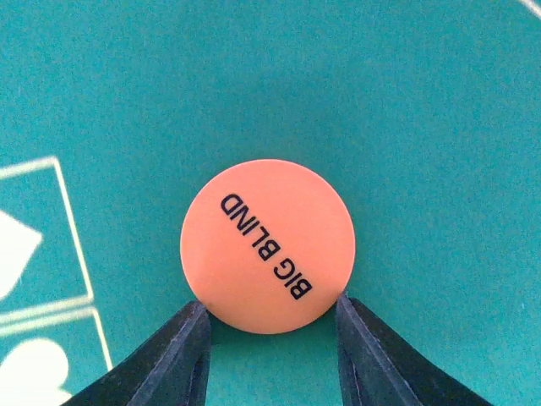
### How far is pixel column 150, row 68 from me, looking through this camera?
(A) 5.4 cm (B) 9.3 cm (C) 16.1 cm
(B) 9.3 cm

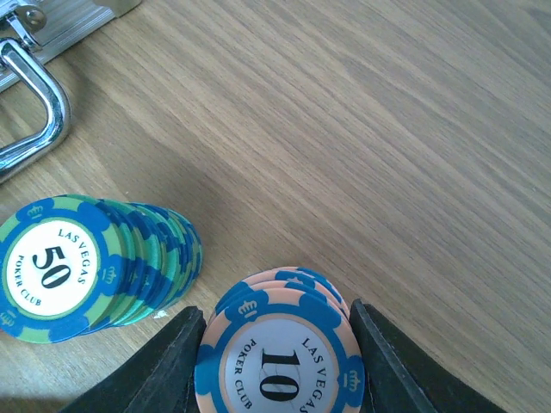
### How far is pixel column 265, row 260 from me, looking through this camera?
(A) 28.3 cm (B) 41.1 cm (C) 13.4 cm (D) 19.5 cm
(C) 13.4 cm

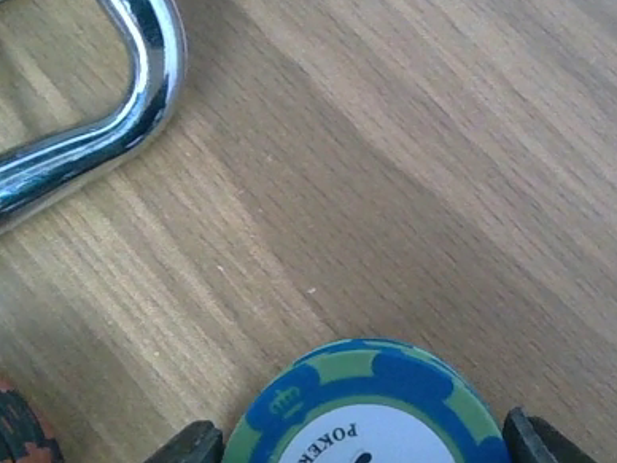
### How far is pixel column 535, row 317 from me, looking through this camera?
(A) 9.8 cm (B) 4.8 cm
(A) 9.8 cm

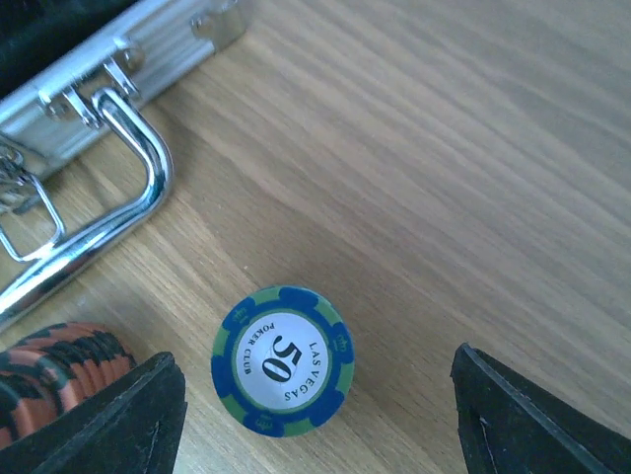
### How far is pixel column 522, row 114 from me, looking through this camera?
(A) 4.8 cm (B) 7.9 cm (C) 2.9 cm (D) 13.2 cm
(D) 13.2 cm

